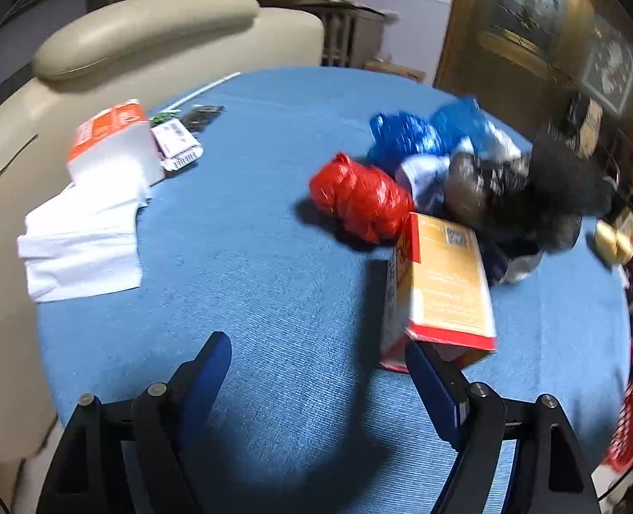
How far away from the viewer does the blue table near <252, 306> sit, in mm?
158 mm
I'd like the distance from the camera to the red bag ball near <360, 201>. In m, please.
0.171 m
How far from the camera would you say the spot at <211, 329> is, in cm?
14.6 cm
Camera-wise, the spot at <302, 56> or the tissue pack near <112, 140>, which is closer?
the tissue pack near <112, 140>
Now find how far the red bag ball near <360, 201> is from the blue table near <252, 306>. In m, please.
0.096 m
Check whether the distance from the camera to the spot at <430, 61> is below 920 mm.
nope
